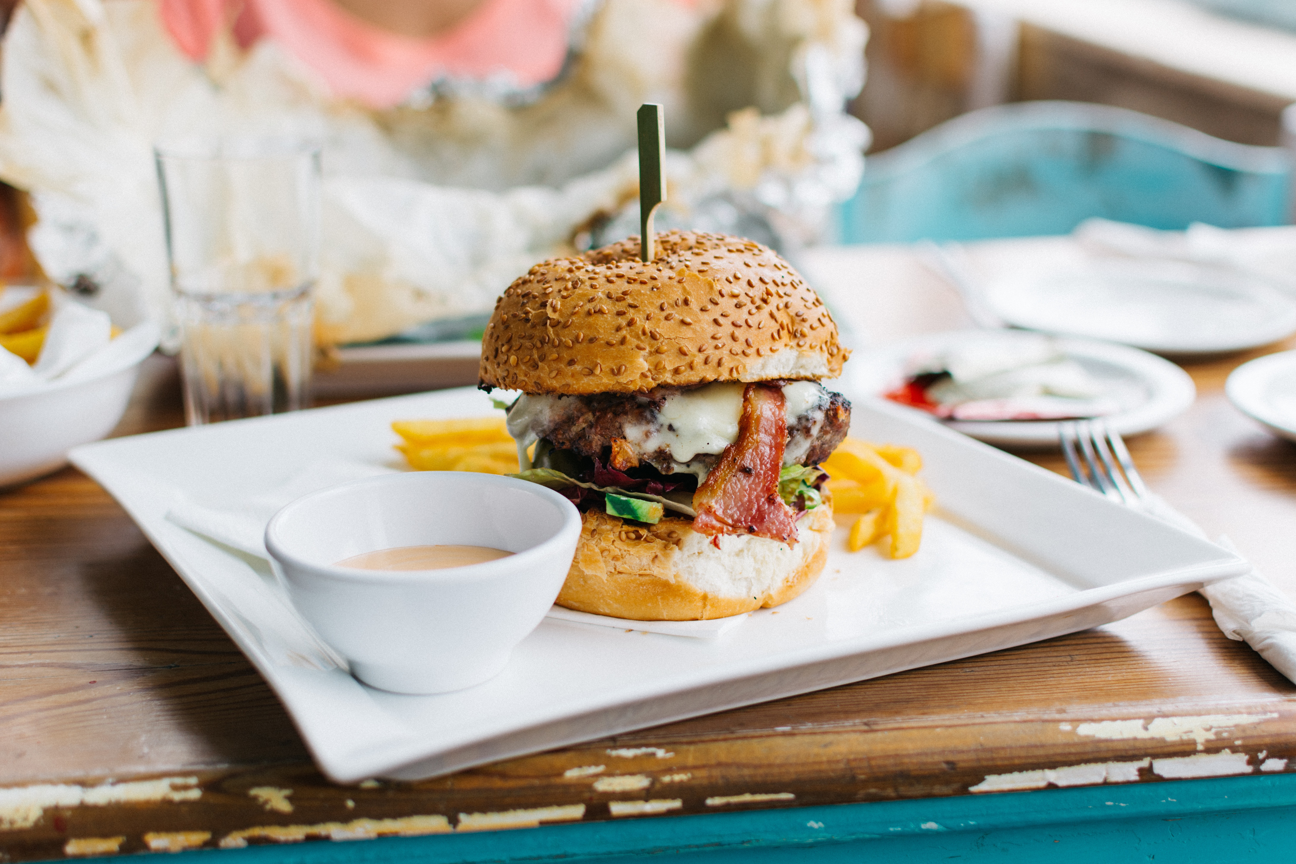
- Give me the range from the camera to the burger top bun at 658,319.
- about 43.7 cm
- Give me the range from the camera to the beef patty.
- about 44.9 cm
- Give me the range from the camera to the hamburger.
- about 44.8 cm
- Give me the range from the camera to the blurred background plate at 1100,359.
- about 65.5 cm
- Give me the range from the camera to point 881,371.
- about 65.8 cm
- Give me the range from the camera to point 1057,553.
- about 47.5 cm
- What is the direct line distance between point 881,371 and the blurred background plate at 1100,359?
- about 9.9 cm
